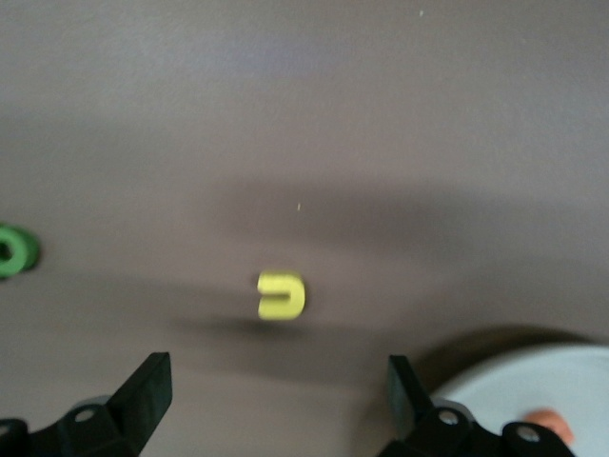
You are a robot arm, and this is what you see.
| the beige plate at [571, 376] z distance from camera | 8.2 inches |
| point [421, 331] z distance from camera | 8.1 inches |
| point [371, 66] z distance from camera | 6.7 inches |
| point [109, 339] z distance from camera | 8.0 inches |
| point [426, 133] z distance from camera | 7.0 inches |
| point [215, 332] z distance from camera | 8.0 inches |
